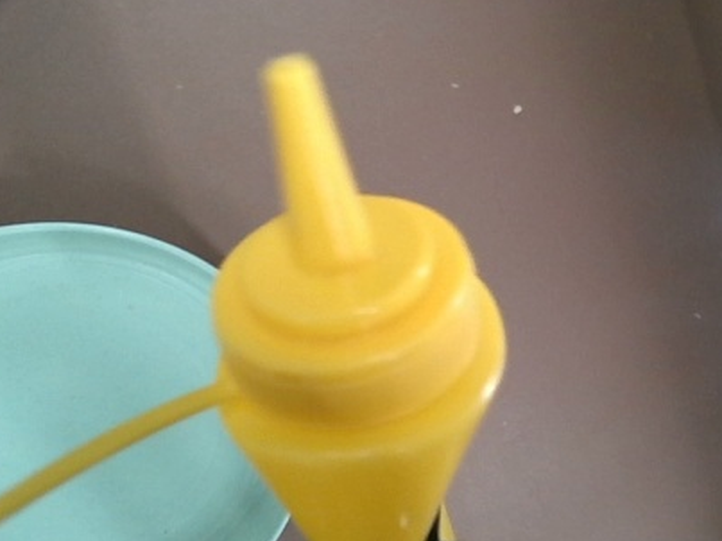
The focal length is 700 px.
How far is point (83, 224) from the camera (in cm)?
27.0
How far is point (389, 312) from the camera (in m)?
0.130
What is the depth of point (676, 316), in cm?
41.9
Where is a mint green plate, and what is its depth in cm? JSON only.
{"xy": [25, 337], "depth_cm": 28.8}
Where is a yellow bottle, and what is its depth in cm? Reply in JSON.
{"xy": [361, 323], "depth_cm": 13.0}
